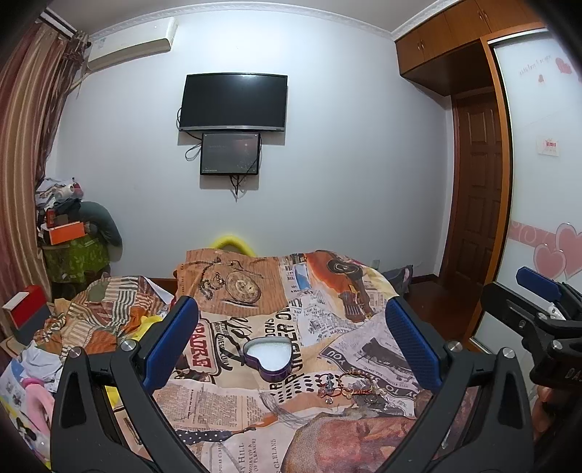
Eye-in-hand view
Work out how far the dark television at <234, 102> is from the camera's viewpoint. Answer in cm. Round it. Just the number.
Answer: 129
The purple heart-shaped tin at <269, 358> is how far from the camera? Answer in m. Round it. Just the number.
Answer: 0.38
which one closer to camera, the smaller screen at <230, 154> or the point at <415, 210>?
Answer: smaller screen at <230, 154>
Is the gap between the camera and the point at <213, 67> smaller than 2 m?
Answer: yes
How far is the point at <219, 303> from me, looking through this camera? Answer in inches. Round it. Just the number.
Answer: 25
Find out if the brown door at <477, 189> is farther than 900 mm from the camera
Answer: yes
